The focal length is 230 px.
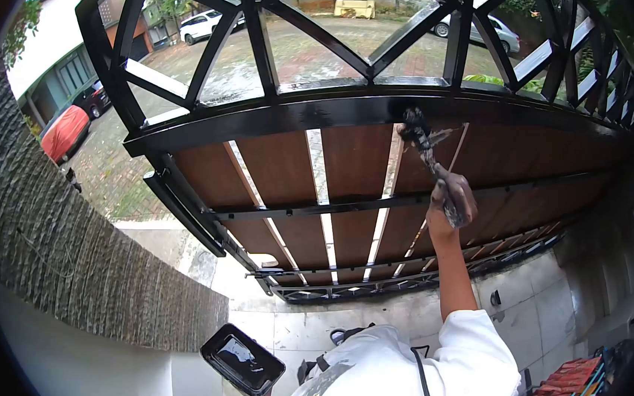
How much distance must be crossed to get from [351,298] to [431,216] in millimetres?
1331

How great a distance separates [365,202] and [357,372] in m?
0.418

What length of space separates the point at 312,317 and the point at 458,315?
1.284 metres

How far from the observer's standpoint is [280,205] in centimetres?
58.7

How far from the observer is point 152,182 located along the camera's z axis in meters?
0.408

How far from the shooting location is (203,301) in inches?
46.74

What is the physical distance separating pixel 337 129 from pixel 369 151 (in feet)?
0.272

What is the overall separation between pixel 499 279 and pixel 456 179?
69.39 inches

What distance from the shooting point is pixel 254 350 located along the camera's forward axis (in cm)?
44.0

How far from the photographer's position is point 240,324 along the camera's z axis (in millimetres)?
1420

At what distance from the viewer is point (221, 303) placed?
1426mm

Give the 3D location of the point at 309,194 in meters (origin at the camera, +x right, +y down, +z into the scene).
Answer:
(-0.019, -0.008, 0.551)

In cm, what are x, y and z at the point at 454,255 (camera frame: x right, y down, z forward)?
(22.8, 10.0, 32.5)

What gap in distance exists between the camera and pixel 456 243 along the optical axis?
1.066 feet

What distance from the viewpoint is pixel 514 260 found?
52.85 inches

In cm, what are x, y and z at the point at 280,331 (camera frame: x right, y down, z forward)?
(-24.8, 90.6, 135.3)

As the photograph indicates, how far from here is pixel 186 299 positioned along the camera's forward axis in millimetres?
1039
